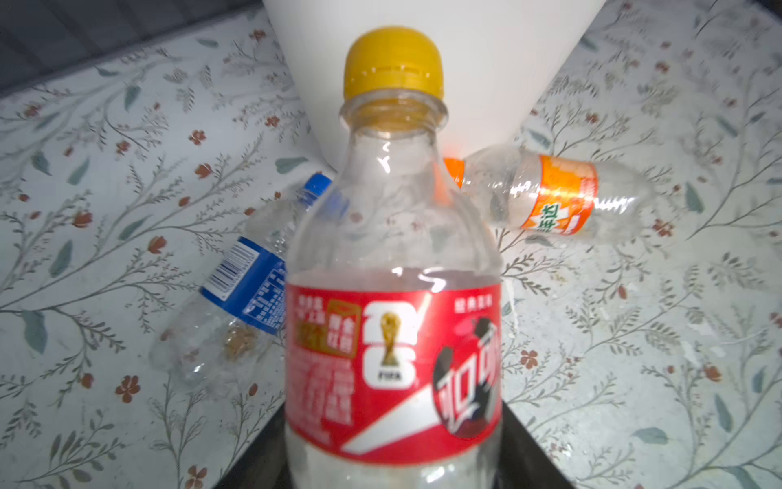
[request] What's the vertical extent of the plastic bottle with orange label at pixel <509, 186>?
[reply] I'd say 6.0 cm.
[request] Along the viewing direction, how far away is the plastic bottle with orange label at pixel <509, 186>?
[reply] The plastic bottle with orange label at pixel <509, 186> sits about 20.4 cm away.
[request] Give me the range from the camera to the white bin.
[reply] Maybe 15.5 cm.
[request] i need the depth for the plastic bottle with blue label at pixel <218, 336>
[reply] 16.1 cm from the camera.
